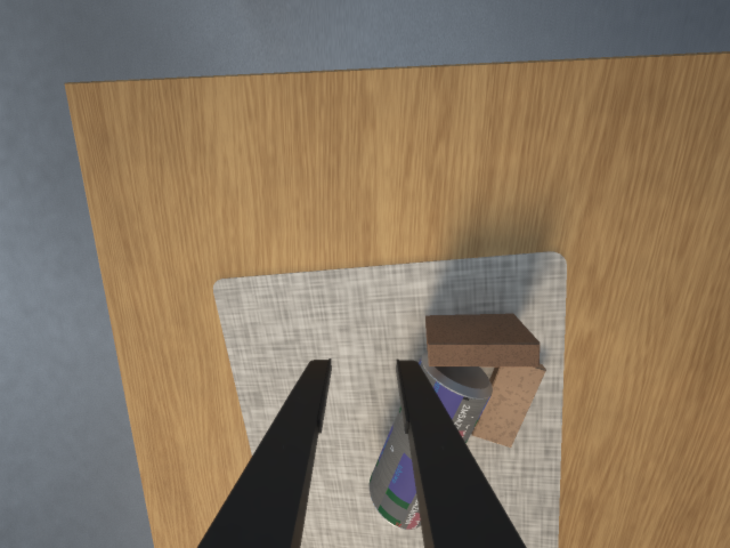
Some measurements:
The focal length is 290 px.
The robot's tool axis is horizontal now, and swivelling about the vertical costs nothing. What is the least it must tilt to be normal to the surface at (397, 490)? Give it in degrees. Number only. 67
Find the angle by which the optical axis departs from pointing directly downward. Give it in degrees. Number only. 16
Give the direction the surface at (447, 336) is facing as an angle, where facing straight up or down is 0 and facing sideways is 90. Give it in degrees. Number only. 90
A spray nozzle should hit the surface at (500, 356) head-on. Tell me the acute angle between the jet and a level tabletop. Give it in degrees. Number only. 90
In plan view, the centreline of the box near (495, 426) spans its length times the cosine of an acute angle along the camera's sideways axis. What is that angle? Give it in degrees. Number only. 77
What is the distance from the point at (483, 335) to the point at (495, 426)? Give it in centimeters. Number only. 10
